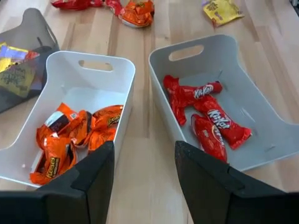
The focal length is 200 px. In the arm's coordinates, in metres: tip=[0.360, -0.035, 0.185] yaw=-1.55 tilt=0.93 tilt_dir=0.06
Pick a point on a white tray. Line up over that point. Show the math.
White tray: at (75, 99)
Spot straight below the gripper: (142, 205)
Offset right in the image ≈ -0.110 m
Offset up in the image ≈ 0.170 m
Image right, in the arm's axes = (cos(yaw), sin(yaw)) = (cos(-1.55), sin(-1.55)) = (0.021, -1.000)
Image up, in the arm's axes = (-sin(yaw), cos(yaw)) = (1.000, 0.021)
Move = offset right × image right + offset up × image up = -0.110 × (0.021, -1.000) + 0.170 × (1.000, 0.021) = (0.168, 0.114) m
Goal = tip + move = (0.360, -0.035) + (0.168, 0.114) = (0.528, 0.079) m
Length of the move = √(0.168² + 0.114²) = 0.203 m
Lined up before moving (within 0.02 m)? 0.203 ≥ 0.02, so no
